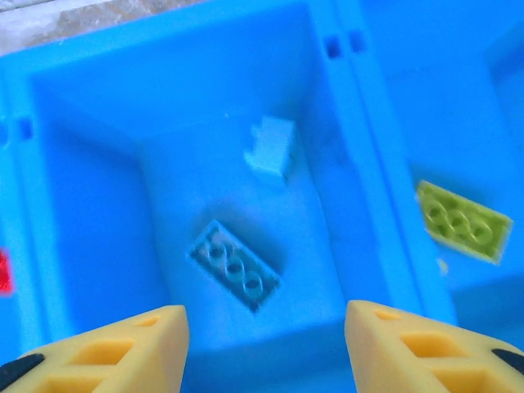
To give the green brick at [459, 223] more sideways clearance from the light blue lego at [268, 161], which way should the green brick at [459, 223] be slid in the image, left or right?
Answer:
Right.
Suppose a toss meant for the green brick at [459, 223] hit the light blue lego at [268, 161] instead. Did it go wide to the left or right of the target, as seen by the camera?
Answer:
Left.
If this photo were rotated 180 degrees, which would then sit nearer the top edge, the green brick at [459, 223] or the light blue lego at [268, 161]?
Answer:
The green brick.
